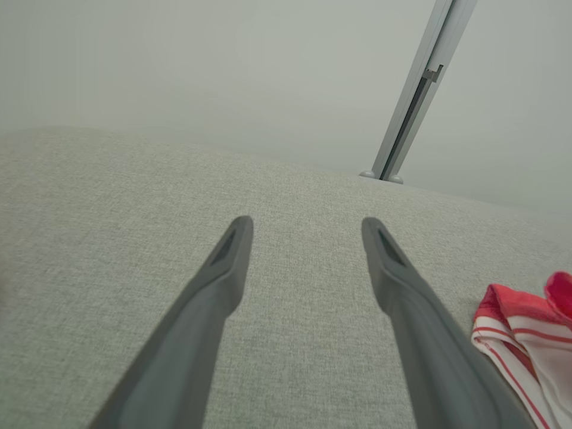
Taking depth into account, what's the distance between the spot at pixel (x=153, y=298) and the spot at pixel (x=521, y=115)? 78.8cm.
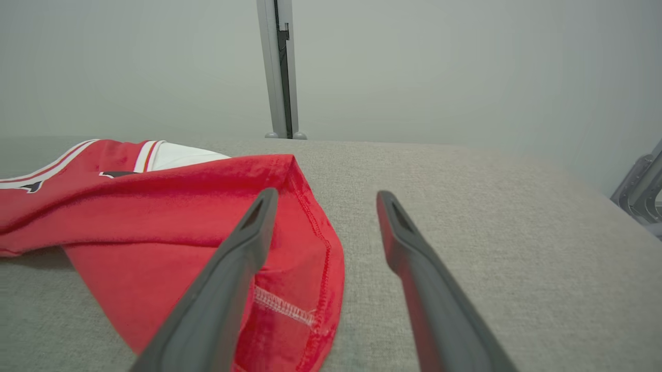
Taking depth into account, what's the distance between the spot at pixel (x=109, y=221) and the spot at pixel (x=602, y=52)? 91.6cm.
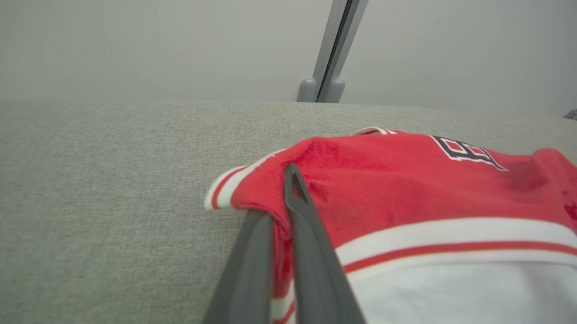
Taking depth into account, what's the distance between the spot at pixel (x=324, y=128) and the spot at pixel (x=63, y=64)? 54.2cm.
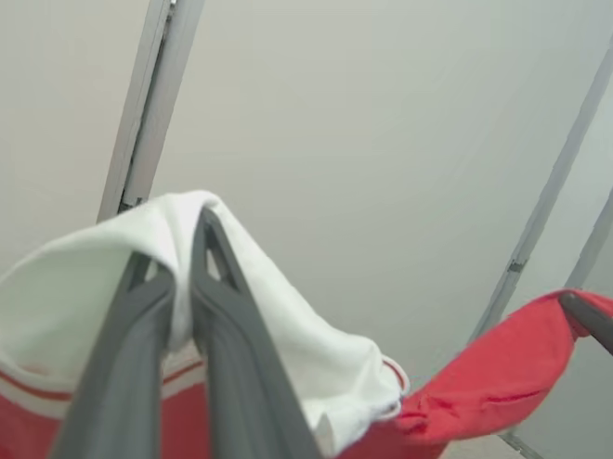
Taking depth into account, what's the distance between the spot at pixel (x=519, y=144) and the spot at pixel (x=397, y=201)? 36.5cm.
